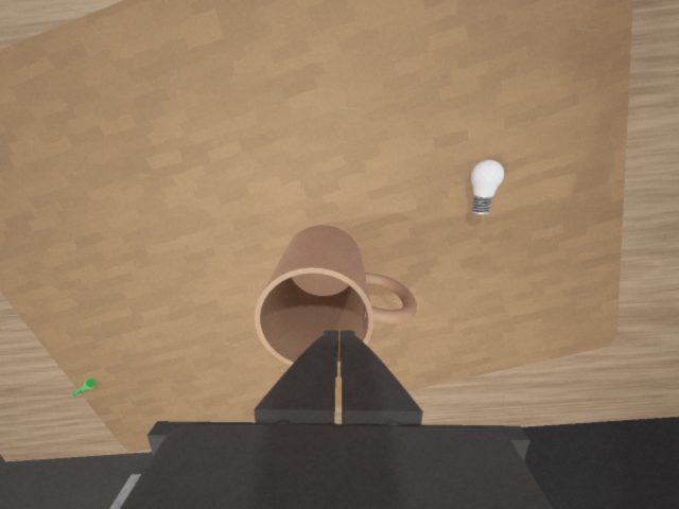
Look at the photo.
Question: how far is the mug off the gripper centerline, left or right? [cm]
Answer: 1.6 cm left.

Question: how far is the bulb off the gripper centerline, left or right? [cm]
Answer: 10.9 cm right.

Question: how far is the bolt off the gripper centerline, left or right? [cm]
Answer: 26.1 cm left.

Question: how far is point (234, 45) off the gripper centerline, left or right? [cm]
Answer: 7.4 cm left.

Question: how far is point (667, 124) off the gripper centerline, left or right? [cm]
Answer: 25.1 cm right.

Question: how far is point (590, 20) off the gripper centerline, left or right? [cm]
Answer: 17.2 cm right.

